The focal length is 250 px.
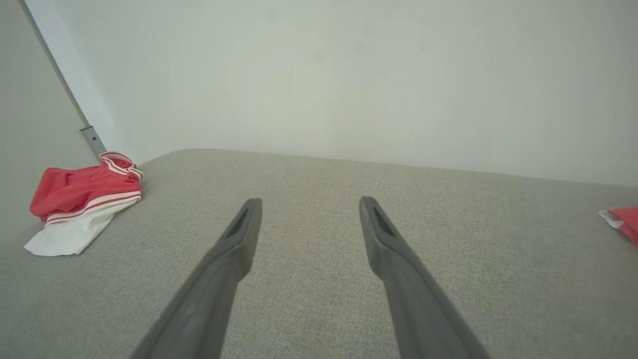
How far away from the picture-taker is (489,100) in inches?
17.42

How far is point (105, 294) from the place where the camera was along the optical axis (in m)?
0.24

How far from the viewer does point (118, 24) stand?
70.4 centimetres

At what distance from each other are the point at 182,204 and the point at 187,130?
56.0cm

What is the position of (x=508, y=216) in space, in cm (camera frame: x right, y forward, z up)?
(20.8, 26.6, -2.0)

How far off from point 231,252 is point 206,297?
1.8cm

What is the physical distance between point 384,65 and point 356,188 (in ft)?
0.97

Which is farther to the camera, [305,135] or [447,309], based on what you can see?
[305,135]

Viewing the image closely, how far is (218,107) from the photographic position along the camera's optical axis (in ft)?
2.31

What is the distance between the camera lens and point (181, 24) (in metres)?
0.62

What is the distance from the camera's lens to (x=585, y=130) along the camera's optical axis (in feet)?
1.32

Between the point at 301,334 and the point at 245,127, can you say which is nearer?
the point at 301,334

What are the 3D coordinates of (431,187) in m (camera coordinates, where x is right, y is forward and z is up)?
(0.152, 0.332, 0.015)

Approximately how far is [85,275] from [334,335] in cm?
29.5

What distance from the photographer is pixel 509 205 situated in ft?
0.92

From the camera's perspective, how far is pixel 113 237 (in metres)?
0.32

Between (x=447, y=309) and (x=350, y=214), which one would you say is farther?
(x=350, y=214)
